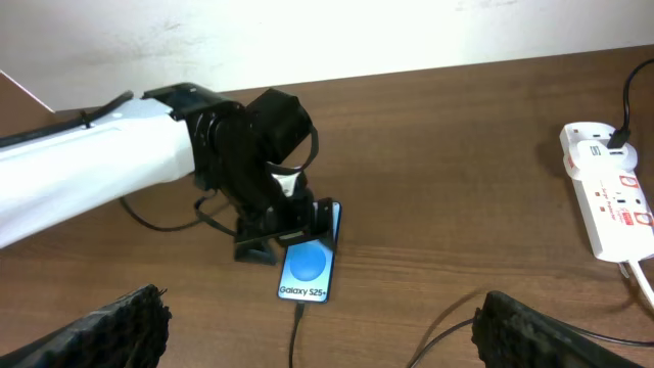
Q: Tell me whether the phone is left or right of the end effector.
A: left
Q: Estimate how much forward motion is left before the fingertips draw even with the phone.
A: 29.5 cm
